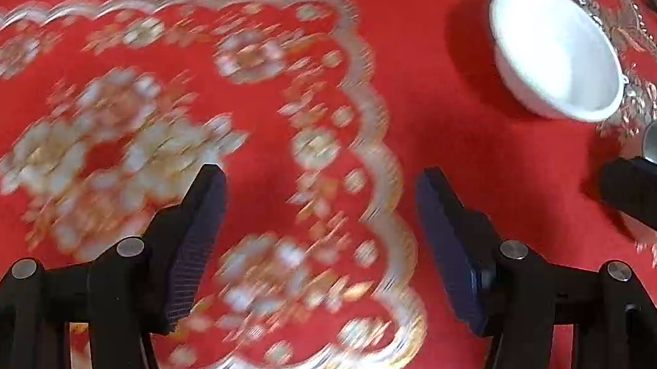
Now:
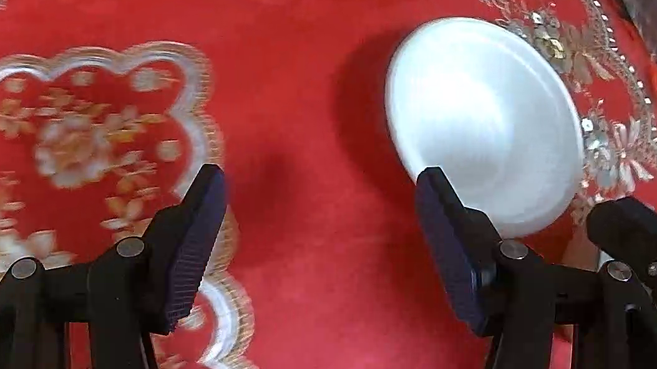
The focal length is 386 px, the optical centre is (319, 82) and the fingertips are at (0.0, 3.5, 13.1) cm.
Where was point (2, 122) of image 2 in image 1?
[174, 35]
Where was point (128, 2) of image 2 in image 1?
out of view
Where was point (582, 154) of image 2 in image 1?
[623, 97]
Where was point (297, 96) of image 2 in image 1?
[422, 31]
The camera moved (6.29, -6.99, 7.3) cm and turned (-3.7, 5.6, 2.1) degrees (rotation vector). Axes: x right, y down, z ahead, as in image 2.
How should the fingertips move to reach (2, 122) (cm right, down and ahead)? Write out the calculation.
Same point in image 1: (174, 35)
Lens distortion: too large to triangulate
Depth: about 17.5 cm
Right of the camera: about -19.4 cm
Down from the camera: about 2.4 cm
Offset = (right, down, depth) - fingertips = (-19.4, 2.4, 17.5) - (0.0, 3.5, 13.1) = (-19.4, -1.1, 4.4) cm
Between the fingers? no
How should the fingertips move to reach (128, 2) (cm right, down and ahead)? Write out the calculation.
Same point in image 1: out of view, so can't triangulate
Depth: about 23.4 cm
Right of the camera: about -12.9 cm
Down from the camera: about -5.4 cm
Offset = (right, down, depth) - fingertips = (-12.9, -5.4, 23.4) - (0.0, 3.5, 13.1) = (-12.9, -8.9, 10.3) cm
Between the fingers? no
